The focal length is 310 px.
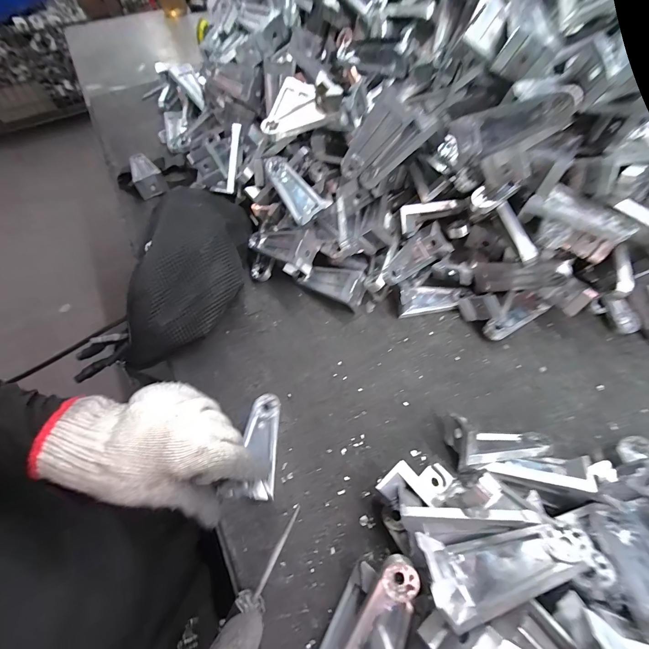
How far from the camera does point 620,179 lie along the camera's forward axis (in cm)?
27.8

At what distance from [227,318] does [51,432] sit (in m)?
0.201

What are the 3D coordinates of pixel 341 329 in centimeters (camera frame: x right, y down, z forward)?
(2.0, 0.6, 38.2)

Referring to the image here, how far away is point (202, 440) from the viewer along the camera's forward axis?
23.5cm

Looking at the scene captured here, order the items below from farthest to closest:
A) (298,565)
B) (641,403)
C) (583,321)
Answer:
(583,321) > (641,403) > (298,565)

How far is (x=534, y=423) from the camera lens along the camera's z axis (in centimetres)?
31.9

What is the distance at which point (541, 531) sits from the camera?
0.201 metres

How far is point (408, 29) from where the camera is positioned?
35.5 centimetres

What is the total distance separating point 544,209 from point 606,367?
0.194m

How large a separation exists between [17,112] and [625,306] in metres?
2.989

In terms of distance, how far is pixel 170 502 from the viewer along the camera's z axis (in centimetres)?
24.2

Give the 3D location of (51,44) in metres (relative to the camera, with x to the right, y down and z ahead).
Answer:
(-1.511, -1.554, 1.726)

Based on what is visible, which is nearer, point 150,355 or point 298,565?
point 298,565

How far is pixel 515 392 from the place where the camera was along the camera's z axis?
33.5 centimetres

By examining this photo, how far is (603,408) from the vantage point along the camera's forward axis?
0.325 metres

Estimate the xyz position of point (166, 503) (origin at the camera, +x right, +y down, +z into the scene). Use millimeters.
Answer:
(-122, 138, 241)

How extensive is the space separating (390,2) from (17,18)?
248.2 cm

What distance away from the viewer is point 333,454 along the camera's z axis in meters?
0.306

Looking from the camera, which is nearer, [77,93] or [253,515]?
[253,515]

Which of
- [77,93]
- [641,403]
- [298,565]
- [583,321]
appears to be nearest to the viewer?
[298,565]

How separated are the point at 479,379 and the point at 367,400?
5.02 inches

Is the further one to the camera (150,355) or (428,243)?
(428,243)

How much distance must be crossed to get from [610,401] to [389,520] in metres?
0.268
